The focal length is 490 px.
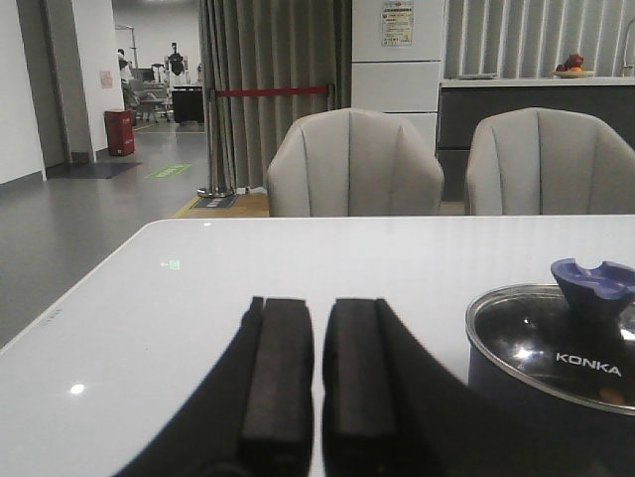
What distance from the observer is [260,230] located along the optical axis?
2.826ft

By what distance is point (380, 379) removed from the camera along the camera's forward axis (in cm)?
9.0

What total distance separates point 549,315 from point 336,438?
0.338 meters

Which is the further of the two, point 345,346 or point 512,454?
point 345,346

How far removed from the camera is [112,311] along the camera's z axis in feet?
1.830

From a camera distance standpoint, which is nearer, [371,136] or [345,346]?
[345,346]

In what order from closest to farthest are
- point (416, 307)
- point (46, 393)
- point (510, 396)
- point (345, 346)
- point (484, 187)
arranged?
point (345, 346) < point (510, 396) < point (46, 393) < point (416, 307) < point (484, 187)

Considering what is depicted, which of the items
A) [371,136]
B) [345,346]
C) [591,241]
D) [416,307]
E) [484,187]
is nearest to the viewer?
[345,346]

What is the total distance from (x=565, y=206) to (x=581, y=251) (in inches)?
26.03

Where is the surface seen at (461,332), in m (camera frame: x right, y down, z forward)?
(0.156, 0.125, 0.529)

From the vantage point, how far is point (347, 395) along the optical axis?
0.086 m

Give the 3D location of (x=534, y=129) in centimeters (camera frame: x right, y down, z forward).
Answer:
(60.8, -24.4, 138.0)

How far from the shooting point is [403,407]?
3.08 inches

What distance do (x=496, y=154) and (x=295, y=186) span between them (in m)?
0.558

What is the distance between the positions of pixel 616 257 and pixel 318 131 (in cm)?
85.1

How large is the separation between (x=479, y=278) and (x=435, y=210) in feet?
2.135

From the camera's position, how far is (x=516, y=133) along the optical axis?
53.68 inches

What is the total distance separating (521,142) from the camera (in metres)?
1.364

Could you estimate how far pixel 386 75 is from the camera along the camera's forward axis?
3.187 meters

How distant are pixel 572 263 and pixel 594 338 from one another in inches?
2.13

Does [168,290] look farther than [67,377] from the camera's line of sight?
Yes

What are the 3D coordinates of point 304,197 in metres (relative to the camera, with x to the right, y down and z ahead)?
(-0.040, -0.054, 1.366)

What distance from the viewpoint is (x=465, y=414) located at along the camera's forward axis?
73 millimetres
